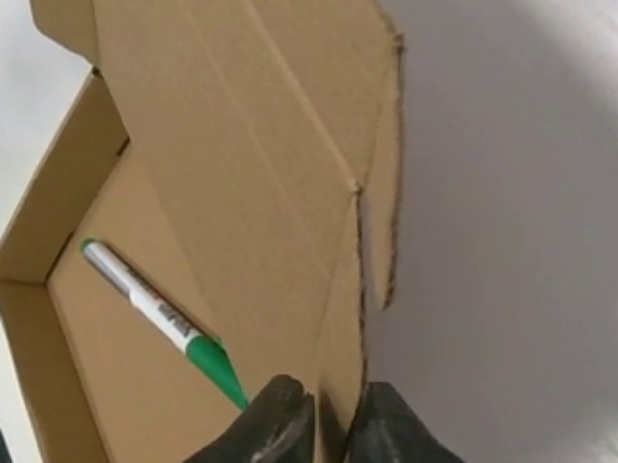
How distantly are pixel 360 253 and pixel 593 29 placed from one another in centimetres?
10.6

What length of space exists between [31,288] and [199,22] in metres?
0.253

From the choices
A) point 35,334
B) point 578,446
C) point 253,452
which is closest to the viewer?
point 253,452

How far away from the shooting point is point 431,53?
23.5 centimetres

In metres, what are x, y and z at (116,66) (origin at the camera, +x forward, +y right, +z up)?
(0.278, -0.068, 0.058)

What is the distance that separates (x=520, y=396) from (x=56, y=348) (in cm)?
25.4

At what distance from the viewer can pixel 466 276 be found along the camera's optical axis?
0.217m

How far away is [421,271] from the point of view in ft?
0.746

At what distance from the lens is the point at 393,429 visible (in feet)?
0.355

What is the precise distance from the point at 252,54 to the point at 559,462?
126 millimetres

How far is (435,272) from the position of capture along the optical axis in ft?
0.735

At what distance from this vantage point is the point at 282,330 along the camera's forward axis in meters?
0.181

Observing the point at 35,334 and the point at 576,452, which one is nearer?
the point at 576,452

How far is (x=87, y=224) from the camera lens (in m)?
0.374

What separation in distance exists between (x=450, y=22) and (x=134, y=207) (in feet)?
0.573

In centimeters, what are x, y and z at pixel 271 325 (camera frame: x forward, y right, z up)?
(18.8, -0.9, -2.3)

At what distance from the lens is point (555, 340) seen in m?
0.195

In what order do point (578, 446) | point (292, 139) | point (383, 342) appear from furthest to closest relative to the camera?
point (383, 342) → point (578, 446) → point (292, 139)

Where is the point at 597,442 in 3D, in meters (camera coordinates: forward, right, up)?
(0.183, 0.073, -0.053)

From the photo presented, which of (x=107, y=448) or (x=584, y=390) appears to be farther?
(x=107, y=448)

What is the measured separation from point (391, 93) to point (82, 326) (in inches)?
11.38

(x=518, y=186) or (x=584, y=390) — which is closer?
(x=584, y=390)

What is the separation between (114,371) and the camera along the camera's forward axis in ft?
1.136
